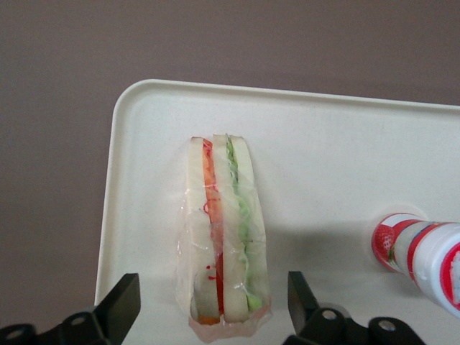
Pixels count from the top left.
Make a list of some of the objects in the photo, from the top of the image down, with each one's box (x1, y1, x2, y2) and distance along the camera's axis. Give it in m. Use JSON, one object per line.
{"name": "white tray", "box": [96, 80, 460, 345], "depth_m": 0.240}
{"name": "wrapped sandwich", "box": [180, 135, 270, 342], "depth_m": 0.145}
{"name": "white red bottle", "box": [372, 213, 460, 318], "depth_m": 0.165}

